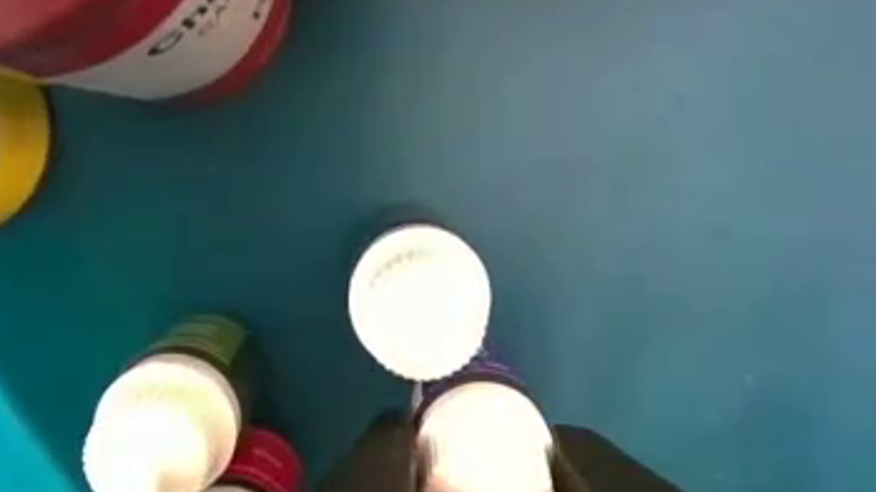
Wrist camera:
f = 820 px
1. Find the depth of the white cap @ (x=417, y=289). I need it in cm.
Approx. 9.3 cm
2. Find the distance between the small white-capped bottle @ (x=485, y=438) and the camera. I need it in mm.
Approx. 94 mm
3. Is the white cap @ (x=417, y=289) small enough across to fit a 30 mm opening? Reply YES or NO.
YES
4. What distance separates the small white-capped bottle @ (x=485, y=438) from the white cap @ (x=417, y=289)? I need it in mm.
Approx. 19 mm
